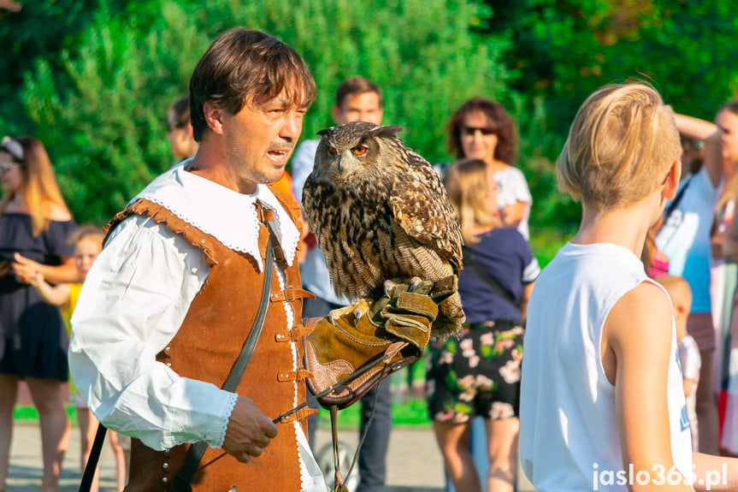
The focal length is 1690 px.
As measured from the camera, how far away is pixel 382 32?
26187mm

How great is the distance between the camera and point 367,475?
30.0ft

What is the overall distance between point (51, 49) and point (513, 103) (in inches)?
372

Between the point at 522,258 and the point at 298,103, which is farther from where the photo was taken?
the point at 522,258

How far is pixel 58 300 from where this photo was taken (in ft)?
33.1

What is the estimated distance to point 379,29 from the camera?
85.4 feet

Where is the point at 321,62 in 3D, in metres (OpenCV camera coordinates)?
(-0.69, -2.63, 24.31)

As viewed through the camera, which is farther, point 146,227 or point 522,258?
point 522,258

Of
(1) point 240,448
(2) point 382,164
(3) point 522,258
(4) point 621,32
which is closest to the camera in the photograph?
(1) point 240,448

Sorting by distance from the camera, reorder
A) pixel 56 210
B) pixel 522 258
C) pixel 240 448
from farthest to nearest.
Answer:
pixel 56 210 → pixel 522 258 → pixel 240 448

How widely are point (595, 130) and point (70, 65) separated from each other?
72.8 feet

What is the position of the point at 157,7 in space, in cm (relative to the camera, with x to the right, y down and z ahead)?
(-385, -435, 3087)

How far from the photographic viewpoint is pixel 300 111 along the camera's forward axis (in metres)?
4.25

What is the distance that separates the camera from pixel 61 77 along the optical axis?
3122 centimetres

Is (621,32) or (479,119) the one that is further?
(621,32)

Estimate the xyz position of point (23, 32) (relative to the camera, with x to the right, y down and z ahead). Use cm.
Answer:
(-681, -420, 3337)

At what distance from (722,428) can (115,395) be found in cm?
591

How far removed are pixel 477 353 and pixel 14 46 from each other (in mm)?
28236

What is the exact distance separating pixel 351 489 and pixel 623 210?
19.5 ft

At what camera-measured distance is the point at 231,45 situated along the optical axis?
4.09 meters

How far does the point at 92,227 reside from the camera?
10539mm

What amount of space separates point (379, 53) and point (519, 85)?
1721 centimetres

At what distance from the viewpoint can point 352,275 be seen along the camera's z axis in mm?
6449
